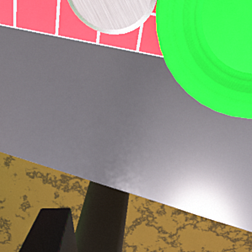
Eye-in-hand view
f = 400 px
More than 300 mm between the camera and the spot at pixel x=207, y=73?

Yes

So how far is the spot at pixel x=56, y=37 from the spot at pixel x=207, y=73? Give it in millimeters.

163 mm

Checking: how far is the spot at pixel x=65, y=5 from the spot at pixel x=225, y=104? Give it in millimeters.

195 mm

